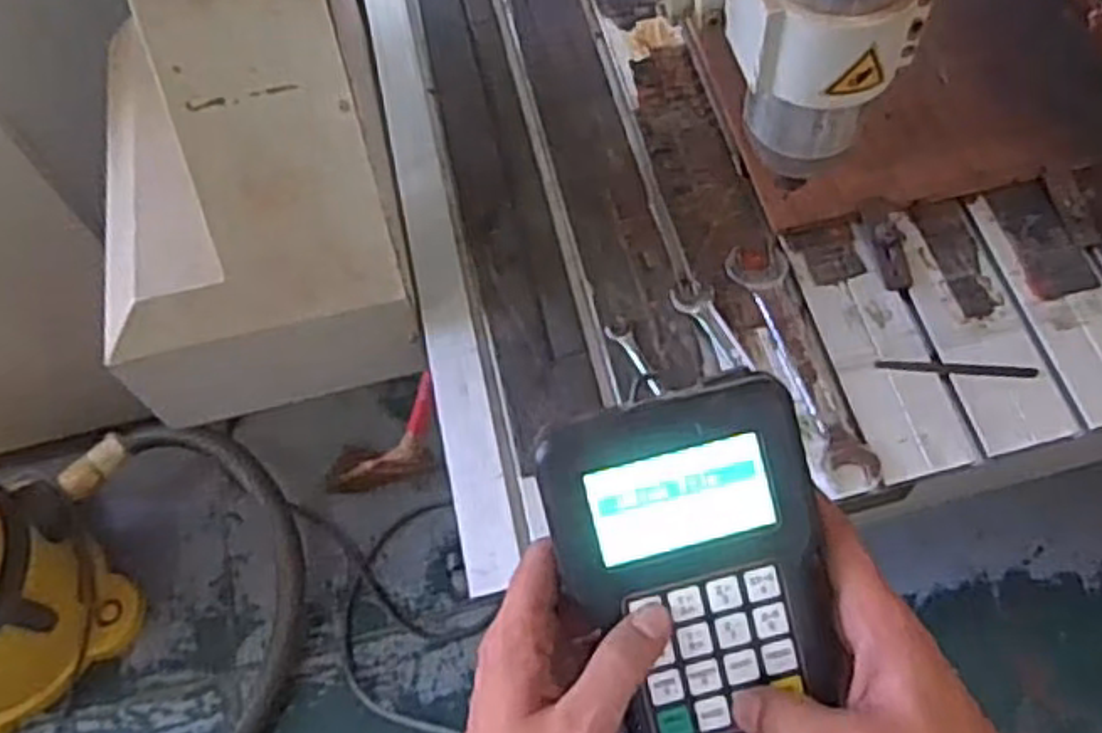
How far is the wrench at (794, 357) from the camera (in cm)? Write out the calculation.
Edges: (745, 249), (860, 497)
True span parallel to the image plane ≈ 24.9 cm
Span in the image = √((860 - 745)² + (497 - 249)²) = 273 px
Focal length ≈ 960 px
Depth = focal length × true span / span in the image = 960 × 24.9 / 273 = 87.6 cm
